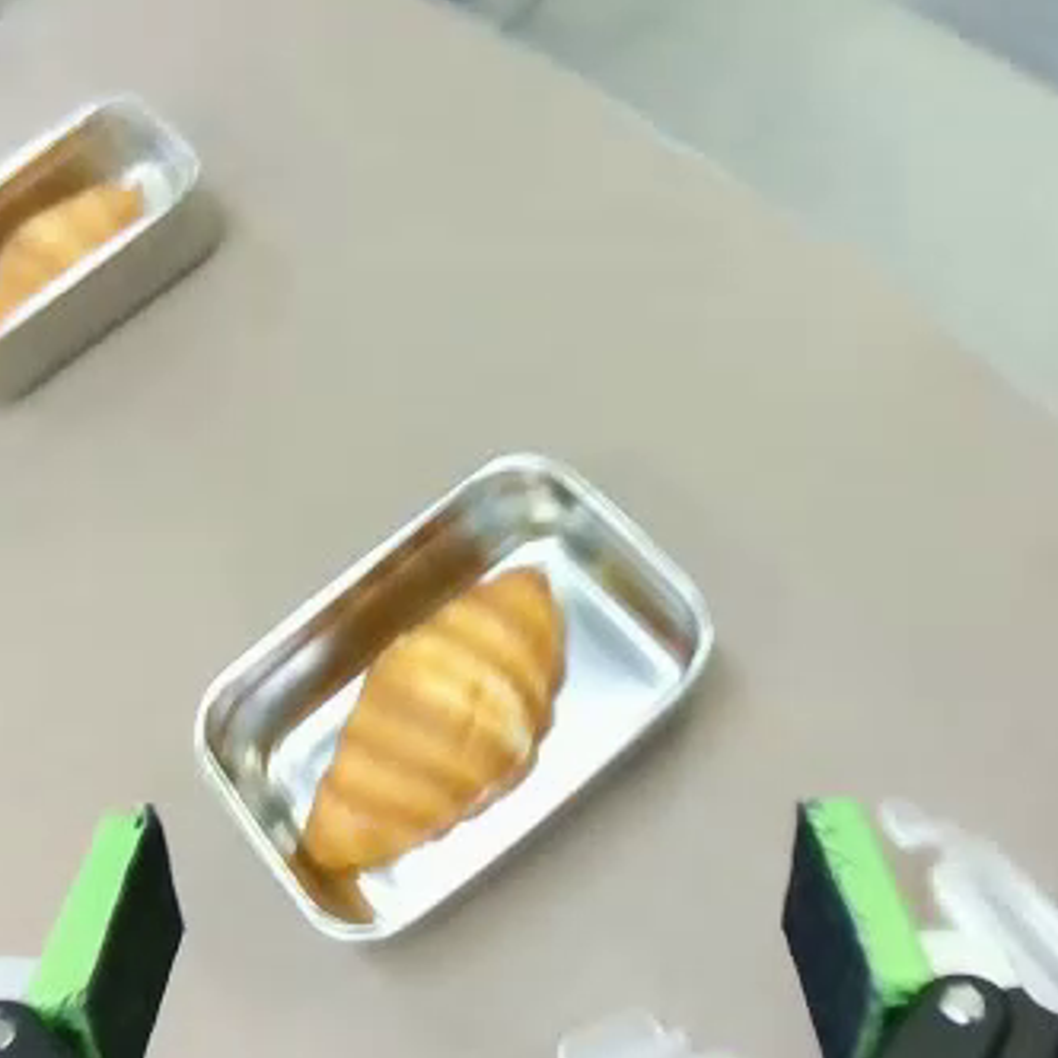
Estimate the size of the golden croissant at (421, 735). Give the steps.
Actual size ≈ 12.4 cm
Opposite edges: (309, 816), (563, 634)
Size in the image = sqrt((563 - 309)^2 + (816 - 634)^2) = 312 px
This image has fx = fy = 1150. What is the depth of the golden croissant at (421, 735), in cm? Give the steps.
Depth = focal length * actual size / size in the image = 1150 * 12.4 / 312 = 45.7 cm
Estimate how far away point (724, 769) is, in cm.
43.0
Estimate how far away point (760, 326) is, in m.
0.528
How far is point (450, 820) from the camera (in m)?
0.434
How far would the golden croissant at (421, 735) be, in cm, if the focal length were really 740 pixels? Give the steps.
Depth = focal length * actual size / size in the image = 740 * 12.4 / 312 = 29.4 cm
